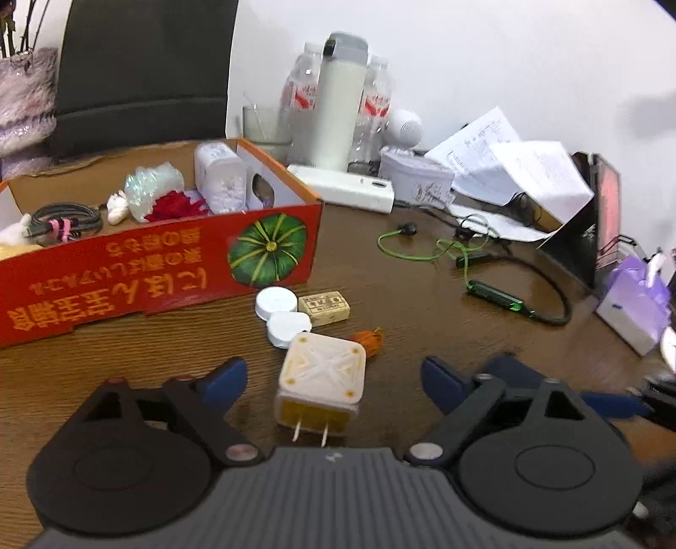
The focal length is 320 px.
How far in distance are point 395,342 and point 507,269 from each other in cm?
21.1

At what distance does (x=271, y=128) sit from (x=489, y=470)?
0.45 m

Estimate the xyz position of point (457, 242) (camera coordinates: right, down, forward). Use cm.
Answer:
(15.0, -5.0, 36.7)

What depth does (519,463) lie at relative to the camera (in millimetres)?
49

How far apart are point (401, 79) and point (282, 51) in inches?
9.44

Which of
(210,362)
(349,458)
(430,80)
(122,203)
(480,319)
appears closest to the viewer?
(349,458)

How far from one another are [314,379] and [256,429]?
0.143 ft

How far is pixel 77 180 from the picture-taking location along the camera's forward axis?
0.26m

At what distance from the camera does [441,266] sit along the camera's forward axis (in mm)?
313

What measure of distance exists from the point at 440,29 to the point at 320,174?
0.45 metres

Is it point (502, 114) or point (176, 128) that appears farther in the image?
point (502, 114)

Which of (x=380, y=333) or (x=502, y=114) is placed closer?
(x=380, y=333)

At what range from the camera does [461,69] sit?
538 mm

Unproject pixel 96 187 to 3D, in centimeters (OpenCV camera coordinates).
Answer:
(-28.3, -11.4, 28.3)

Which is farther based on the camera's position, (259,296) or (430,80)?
(430,80)

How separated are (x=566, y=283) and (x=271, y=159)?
39.6 cm

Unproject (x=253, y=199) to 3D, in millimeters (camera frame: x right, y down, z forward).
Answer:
(-88, -90, 324)

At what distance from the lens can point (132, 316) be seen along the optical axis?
18.7 centimetres

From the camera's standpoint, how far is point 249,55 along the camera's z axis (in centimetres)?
40.2

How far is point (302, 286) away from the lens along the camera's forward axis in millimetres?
248

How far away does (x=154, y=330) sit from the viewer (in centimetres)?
18.3

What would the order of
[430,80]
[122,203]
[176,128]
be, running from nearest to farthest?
[122,203], [176,128], [430,80]

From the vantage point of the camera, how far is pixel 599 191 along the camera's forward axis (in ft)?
0.98
